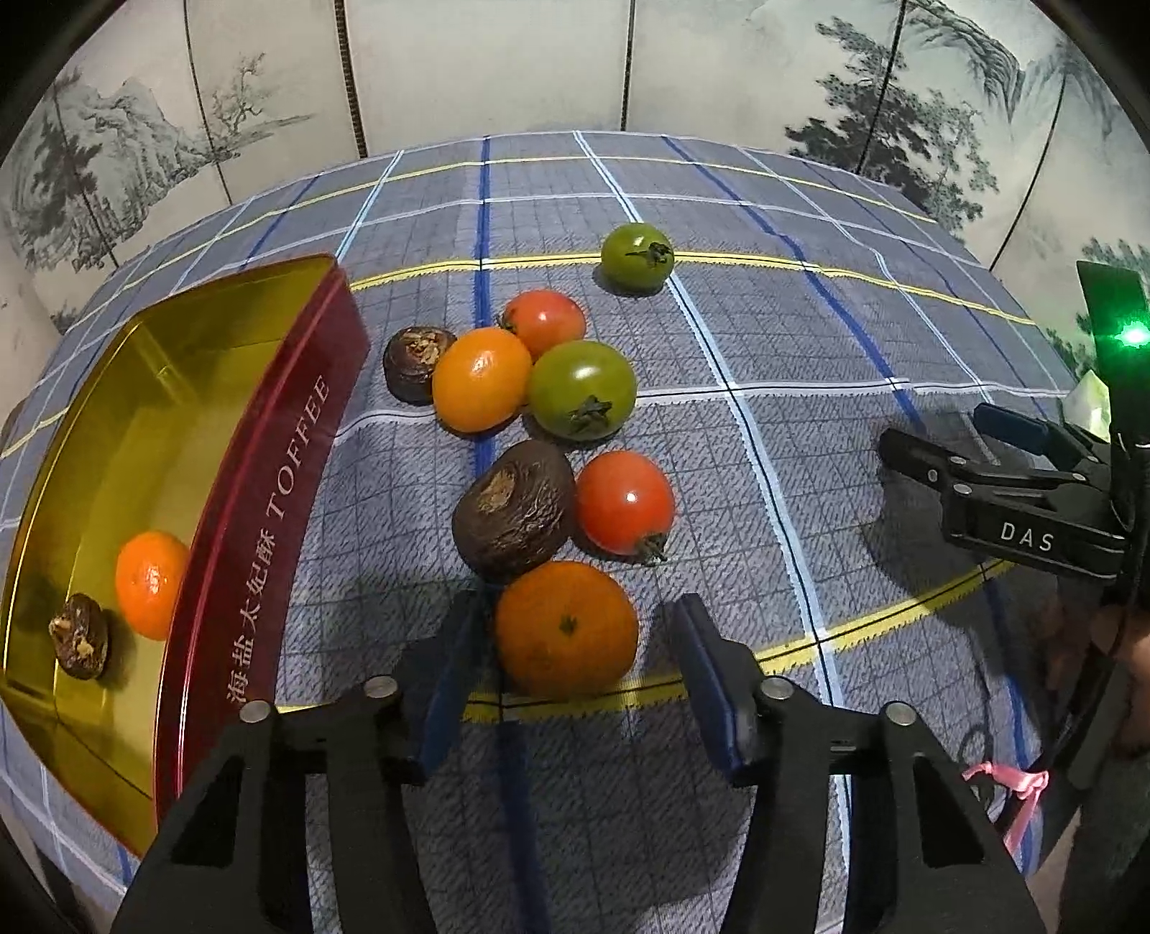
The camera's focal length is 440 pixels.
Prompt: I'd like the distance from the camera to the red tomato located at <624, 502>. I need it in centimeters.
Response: 12.2cm.

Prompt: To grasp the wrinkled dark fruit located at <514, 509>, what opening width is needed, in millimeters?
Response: 41mm.

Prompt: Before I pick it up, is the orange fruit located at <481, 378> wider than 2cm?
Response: Yes.

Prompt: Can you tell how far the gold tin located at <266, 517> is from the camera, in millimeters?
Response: 116mm.

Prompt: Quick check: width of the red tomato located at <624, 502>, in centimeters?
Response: 2.9cm.

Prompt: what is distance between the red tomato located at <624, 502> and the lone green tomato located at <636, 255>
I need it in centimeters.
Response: 13.6cm.

